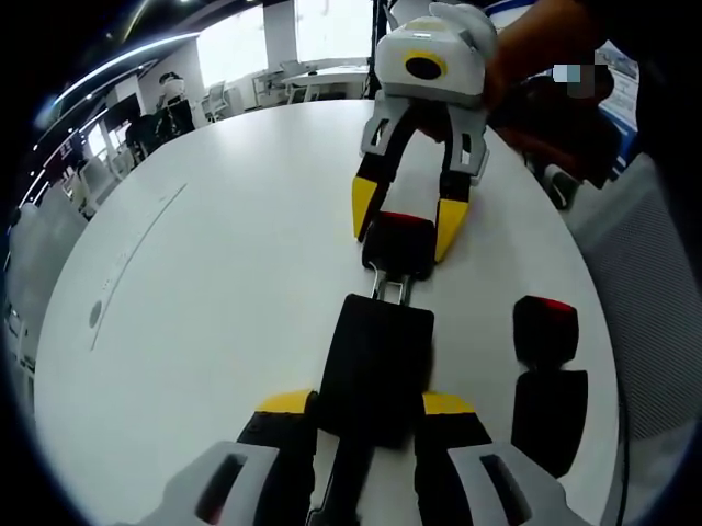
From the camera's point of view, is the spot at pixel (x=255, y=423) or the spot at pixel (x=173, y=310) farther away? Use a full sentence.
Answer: From the camera's viewpoint, the farther of the spot at pixel (x=173, y=310) and the spot at pixel (x=255, y=423) is the spot at pixel (x=173, y=310).
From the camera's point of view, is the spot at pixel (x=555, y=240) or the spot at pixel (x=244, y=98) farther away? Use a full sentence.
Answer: From the camera's viewpoint, the farther of the spot at pixel (x=244, y=98) and the spot at pixel (x=555, y=240) is the spot at pixel (x=244, y=98).
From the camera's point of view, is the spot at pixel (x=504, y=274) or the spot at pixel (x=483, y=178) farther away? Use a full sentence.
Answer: From the camera's viewpoint, the farther of the spot at pixel (x=483, y=178) and the spot at pixel (x=504, y=274) is the spot at pixel (x=483, y=178).
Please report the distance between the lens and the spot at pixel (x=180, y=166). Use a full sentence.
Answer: The spot at pixel (x=180, y=166) has a depth from the camera of 0.338 m.
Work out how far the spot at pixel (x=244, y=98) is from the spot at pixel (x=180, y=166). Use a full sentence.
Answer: In the real scene, the spot at pixel (x=244, y=98) and the spot at pixel (x=180, y=166) are separated by 4.063 m, point to point.
